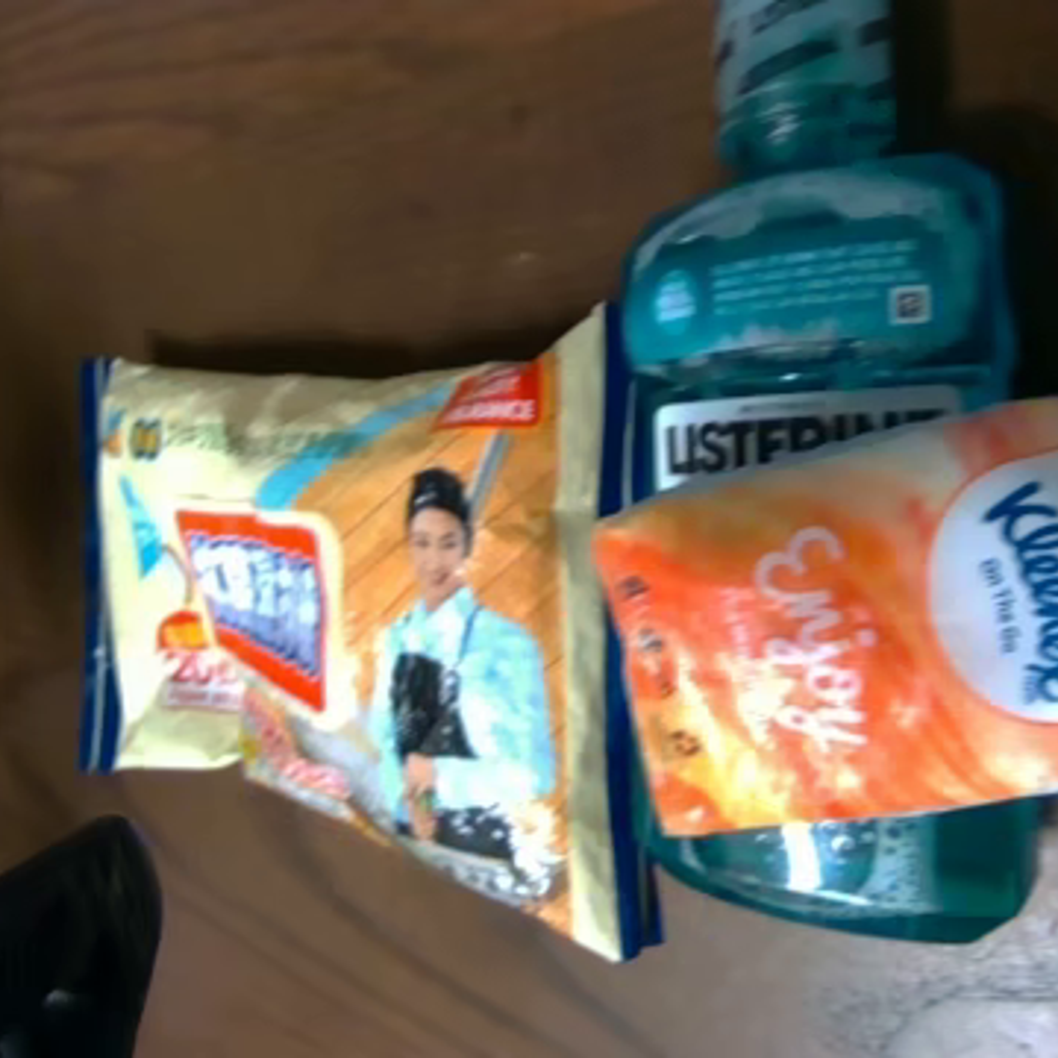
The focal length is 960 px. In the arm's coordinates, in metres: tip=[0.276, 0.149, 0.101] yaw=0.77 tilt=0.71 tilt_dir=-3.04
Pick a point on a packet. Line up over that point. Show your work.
Packet: at (880, 598)
Where the gripper would land: (801, 764)
Error right in the image ≈ 0.011 m
Error up in the image ≈ 0.024 m
Image right, in the arm's axes = (cos(yaw), sin(yaw)) = (cos(0.77), sin(0.77)) = (0.718, 0.696)
Image up, in the arm's axes = (-sin(yaw), cos(yaw)) = (-0.696, 0.718)
Move = error right × image right + error up × image up = 0.011 × (0.718, 0.696) + 0.024 × (-0.696, 0.718) = (-0.009, 0.025) m
New position = tip + move = (0.276, 0.149) + (-0.009, 0.025) = (0.267, 0.174) m
Distance to move = √((-0.009)² + 0.025²) = 0.027 m
Lined up already (within 0.02 m)? 0.027 ≥ 0.02, so no
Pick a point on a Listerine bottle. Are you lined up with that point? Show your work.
Listerine bottle: at (812, 298)
Where the gripper would land: (801, 764)
Error right in the image ≈ -0.007 m
Error up in the image ≈ 0.071 m
Image right, in the arm's axes = (cos(yaw), sin(yaw)) = (cos(0.77), sin(0.77)) = (0.718, 0.696)
Image up, in the arm's axes = (-sin(yaw), cos(yaw)) = (-0.696, 0.718)
Move = error right × image right + error up × image up = -0.007 × (0.718, 0.696) + 0.071 × (-0.696, 0.718) = (-0.054, 0.046) m
New position = tip + move = (0.276, 0.149) + (-0.054, 0.046) = (0.222, 0.195) m
Distance to move = √((-0.054)² + 0.046²) = 0.071 m
Lined up (within 0.02 m)? 0.071 ≥ 0.02, so no
